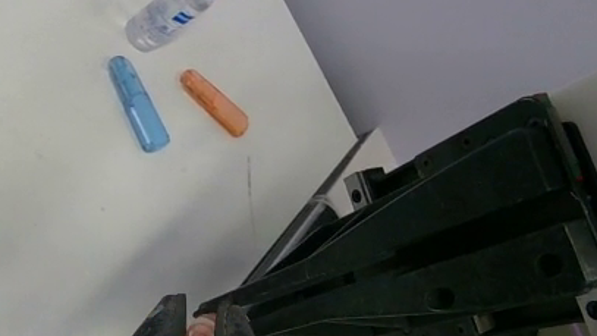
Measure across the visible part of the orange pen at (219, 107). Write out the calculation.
Actual span ~ 8.5 cm
Opposite edges: (182, 73), (245, 130)
Span in the image = sqrt((245 - 182)**2 + (130 - 73)**2) = 85 px
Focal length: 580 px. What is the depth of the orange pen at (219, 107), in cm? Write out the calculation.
Depth = focal length * actual span / span in the image = 580 * 8.5 / 85 = 58.0 cm
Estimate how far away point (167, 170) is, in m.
0.512
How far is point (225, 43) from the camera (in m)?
0.607
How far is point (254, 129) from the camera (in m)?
0.611
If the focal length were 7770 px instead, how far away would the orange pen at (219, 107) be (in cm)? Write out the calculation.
Depth = focal length * actual span / span in the image = 7770 * 8.5 / 85 = 777.0 cm
